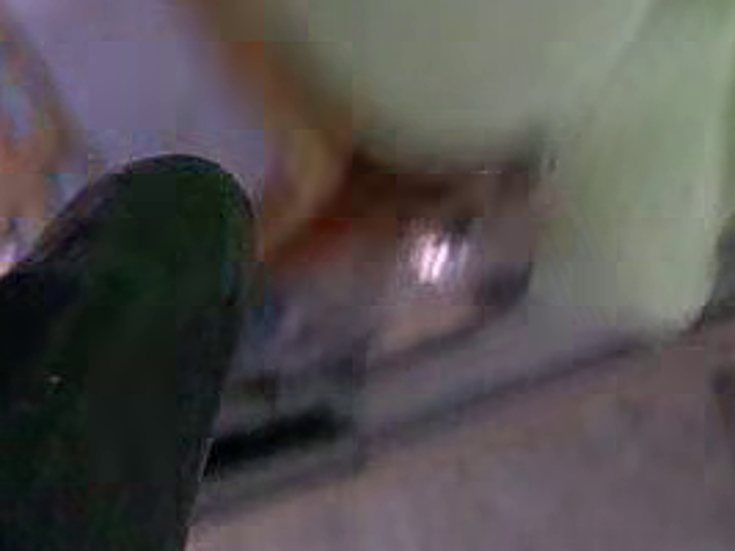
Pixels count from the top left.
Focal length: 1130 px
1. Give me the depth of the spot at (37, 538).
0.066 m
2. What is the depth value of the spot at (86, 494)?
0.071 m
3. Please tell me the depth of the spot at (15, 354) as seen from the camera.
0.071 m
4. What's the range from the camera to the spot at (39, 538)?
0.066 m
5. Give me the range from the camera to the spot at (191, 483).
0.096 m
